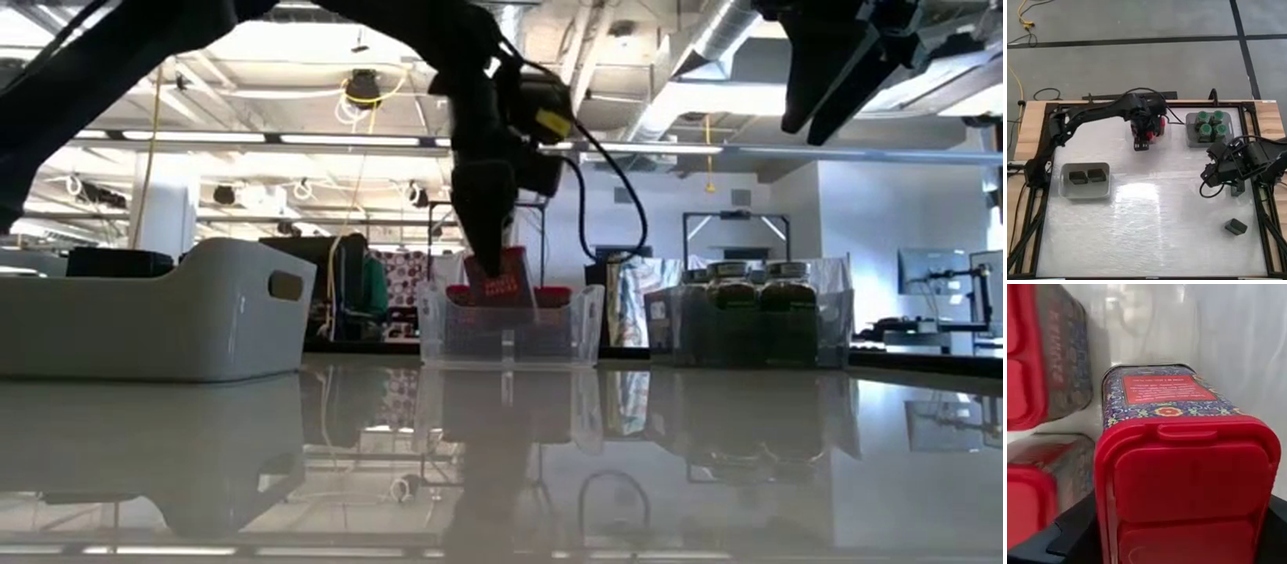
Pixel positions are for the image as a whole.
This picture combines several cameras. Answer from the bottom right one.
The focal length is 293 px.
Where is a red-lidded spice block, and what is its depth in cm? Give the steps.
Location: (1186, 510)
Opposite edges: (1095, 486), (1272, 486)
Span in pixels = 1272 - 1095 = 177 px
Real span: about 4.5 cm
Depth = focal length * real span / span in pixels = 293 * 4.5 / 177 = 7.4 cm
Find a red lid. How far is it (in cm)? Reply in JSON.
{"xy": [1119, 555], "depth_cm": 7.7}
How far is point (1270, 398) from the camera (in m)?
0.18
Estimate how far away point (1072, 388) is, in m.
0.13
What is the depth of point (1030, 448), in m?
0.14
